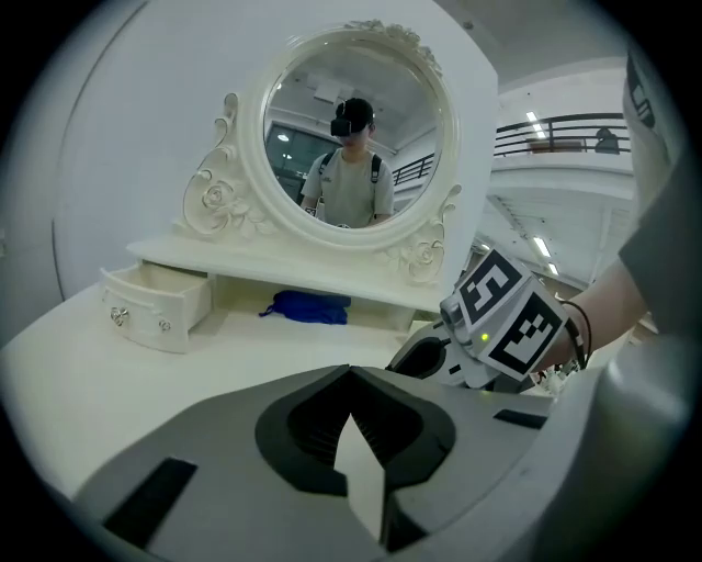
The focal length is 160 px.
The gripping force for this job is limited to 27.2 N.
Q: As seen in the photo, which lies farther from the camera: the blue pouch seen at (x=307, y=307) or the spot at pixel (x=234, y=336)? Use a full sentence.
A: Between the blue pouch seen at (x=307, y=307) and the spot at pixel (x=234, y=336), the greater distance from the camera belongs to the blue pouch seen at (x=307, y=307).
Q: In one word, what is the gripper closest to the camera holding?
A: Nothing
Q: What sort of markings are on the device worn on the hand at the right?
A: It has black-and-white square patterns that look like tracking markers.
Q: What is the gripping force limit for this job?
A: 27.2 N
Q: Is the spot at pixel (x=342, y=289) more than 0.1 m from where the picture was taken? True or false?
A: True
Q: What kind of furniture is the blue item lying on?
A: A white dressing table
